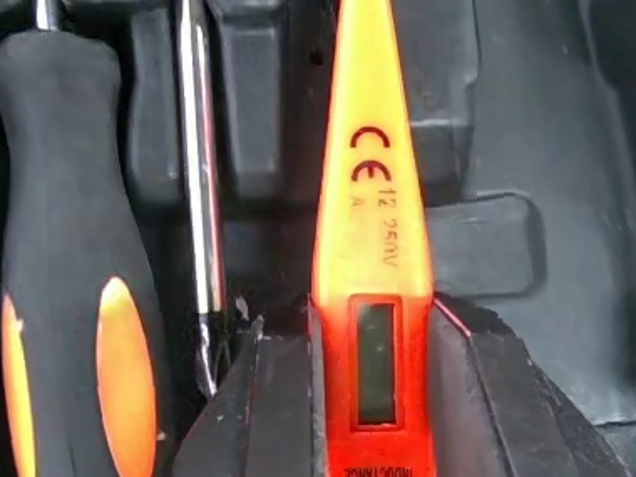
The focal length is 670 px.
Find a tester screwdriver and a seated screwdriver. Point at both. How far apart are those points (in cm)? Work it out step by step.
Tester screwdriver: pixel (360, 328), depth ≈ 8.8 cm
Seated screwdriver: pixel (74, 362), depth ≈ 9.2 cm
Offset across the image ≈ 4.0 cm
Depth offset = 9.2 − 8.8 = 0.4 cm
Distance = √(offset across the image² + depth offset²) = √(4.0² + 0.4²) = 4.0 cm
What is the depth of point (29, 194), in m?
0.096
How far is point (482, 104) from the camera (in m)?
0.121
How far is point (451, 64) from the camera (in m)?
0.104
